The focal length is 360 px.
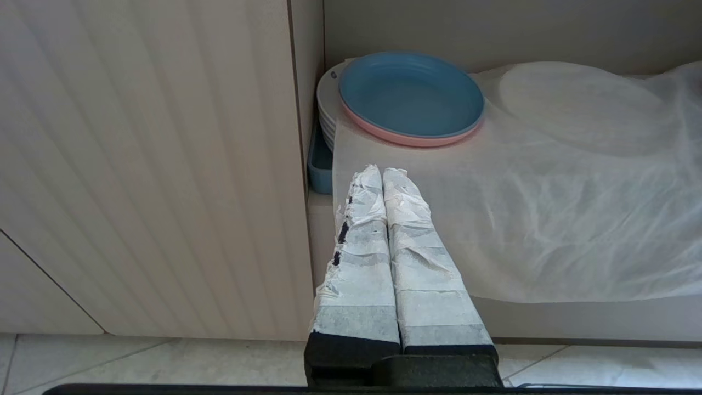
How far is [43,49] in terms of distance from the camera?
0.294m

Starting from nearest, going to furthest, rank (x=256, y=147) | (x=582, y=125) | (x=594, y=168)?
(x=256, y=147) → (x=594, y=168) → (x=582, y=125)

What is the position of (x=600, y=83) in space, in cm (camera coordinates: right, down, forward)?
(39.7, -19.1, 56.9)

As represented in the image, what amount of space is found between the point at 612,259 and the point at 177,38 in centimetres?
58.8

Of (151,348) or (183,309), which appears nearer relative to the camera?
(183,309)

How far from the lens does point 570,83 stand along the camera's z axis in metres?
0.566

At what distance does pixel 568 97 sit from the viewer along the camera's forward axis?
1.780 feet

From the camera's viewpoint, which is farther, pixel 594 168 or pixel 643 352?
pixel 643 352

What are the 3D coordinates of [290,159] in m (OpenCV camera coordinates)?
(-0.065, -0.044, 0.371)

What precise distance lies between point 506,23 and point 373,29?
0.780 ft

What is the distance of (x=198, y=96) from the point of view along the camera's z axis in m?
0.322

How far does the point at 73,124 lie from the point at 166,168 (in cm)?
9.1

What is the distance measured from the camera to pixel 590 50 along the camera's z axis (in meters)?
0.661

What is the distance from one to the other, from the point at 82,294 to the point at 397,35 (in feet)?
2.324

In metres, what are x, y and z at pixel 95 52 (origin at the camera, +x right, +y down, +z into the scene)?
(-0.215, -0.125, 0.295)

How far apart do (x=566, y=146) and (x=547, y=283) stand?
0.682 feet

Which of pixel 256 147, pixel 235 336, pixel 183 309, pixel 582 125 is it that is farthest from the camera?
pixel 235 336

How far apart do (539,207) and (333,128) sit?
280mm

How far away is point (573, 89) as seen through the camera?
0.557 meters

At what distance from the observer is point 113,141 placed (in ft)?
1.181

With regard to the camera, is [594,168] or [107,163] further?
[594,168]

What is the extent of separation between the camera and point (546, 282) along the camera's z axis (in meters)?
0.528

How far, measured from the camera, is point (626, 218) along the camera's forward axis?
18.07 inches
